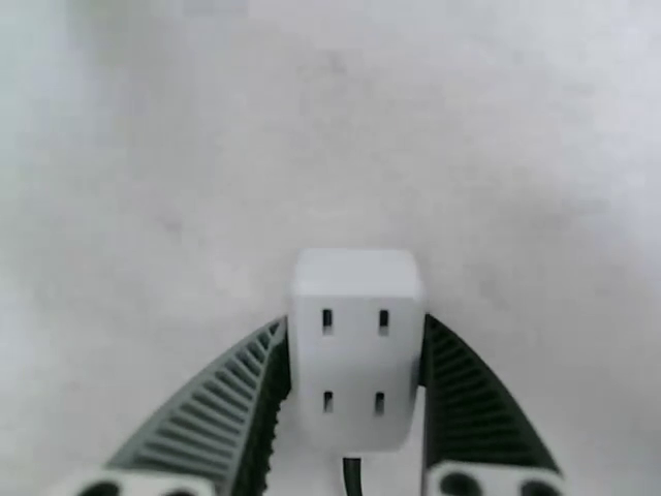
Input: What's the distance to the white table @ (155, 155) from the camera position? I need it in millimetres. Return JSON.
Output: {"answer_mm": 101}
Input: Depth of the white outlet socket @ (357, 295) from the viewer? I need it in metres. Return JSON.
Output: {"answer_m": 0.099}
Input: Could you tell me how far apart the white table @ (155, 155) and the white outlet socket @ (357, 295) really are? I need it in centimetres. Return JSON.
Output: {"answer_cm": 5.3}
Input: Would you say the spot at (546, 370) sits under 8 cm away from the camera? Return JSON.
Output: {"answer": false}
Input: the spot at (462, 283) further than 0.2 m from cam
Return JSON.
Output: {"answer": false}
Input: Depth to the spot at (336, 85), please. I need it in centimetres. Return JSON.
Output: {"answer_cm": 9.5}
